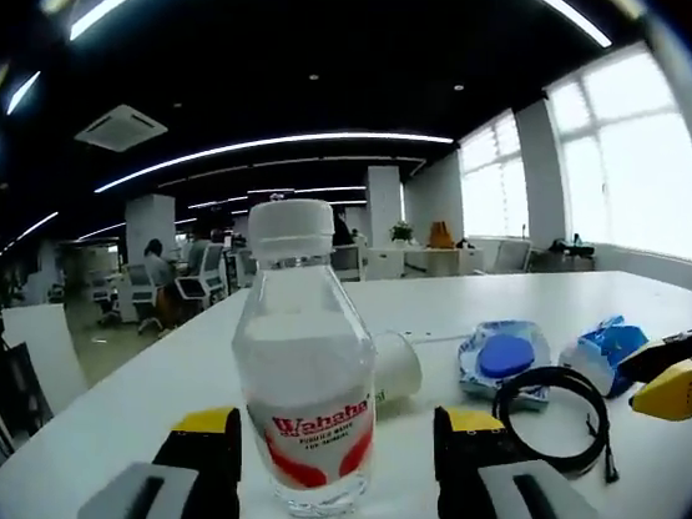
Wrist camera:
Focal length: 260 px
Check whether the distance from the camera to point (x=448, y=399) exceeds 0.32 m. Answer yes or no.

no

